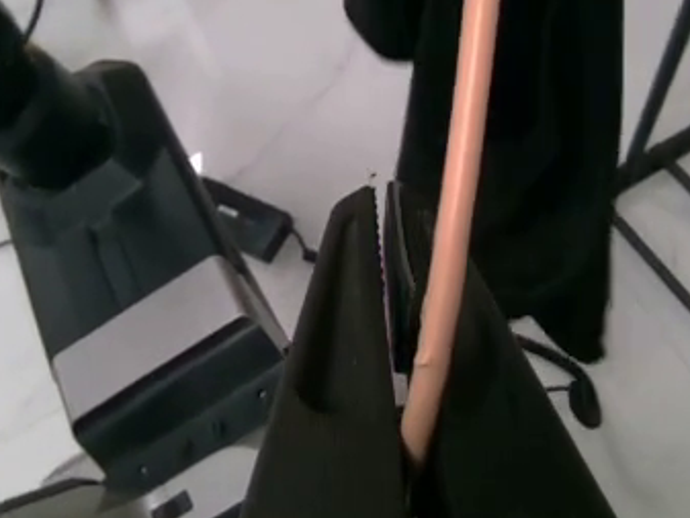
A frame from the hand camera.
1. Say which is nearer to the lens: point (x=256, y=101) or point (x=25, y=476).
point (x=25, y=476)
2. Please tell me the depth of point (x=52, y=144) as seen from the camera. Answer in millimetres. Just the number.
451
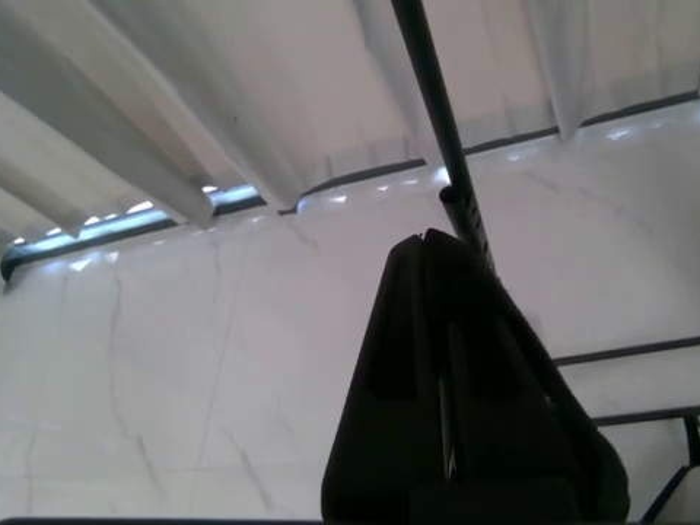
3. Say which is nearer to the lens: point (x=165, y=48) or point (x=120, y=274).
point (x=165, y=48)
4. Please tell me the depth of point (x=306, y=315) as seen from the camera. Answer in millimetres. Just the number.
1363
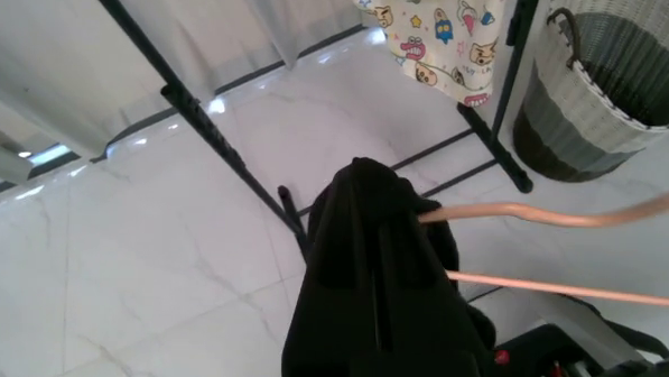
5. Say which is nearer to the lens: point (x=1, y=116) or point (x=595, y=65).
point (x=595, y=65)
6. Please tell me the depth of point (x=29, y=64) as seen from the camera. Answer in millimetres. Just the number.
1174
